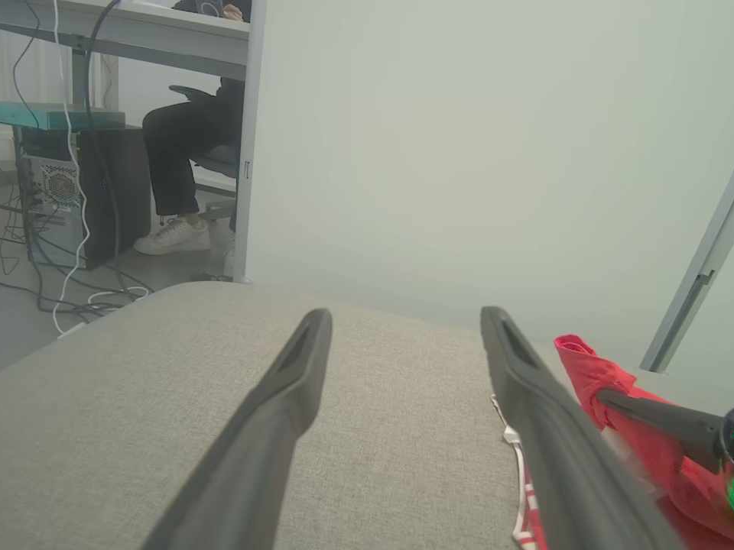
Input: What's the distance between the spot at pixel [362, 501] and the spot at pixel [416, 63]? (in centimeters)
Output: around 69.9 centimeters
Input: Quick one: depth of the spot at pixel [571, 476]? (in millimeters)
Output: around 55 millimeters
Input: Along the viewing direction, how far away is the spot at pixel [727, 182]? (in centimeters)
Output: around 65.5 centimeters
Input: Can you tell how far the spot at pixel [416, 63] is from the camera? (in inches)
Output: around 27.0 inches
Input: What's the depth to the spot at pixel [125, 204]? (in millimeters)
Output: around 1516 millimeters
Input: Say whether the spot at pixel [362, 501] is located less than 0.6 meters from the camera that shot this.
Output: yes
